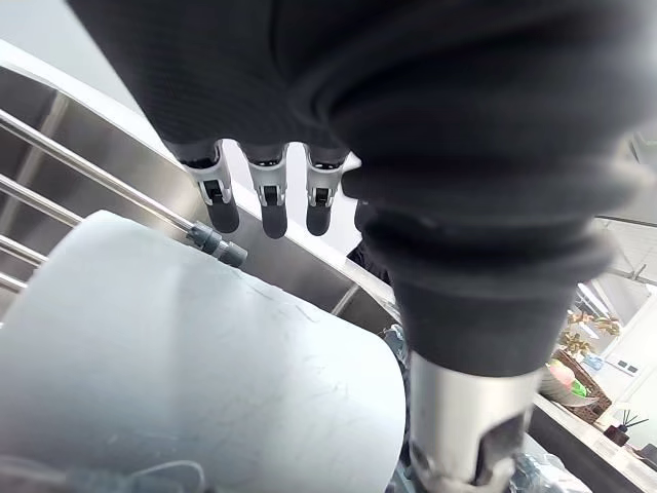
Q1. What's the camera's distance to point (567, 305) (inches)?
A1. 2.6

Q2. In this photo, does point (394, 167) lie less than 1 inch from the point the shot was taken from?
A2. no

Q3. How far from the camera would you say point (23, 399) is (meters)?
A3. 0.074

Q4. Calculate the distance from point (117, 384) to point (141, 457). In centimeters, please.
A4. 2.0

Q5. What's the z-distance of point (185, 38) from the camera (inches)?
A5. 2.3

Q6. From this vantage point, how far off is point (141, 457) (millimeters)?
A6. 80

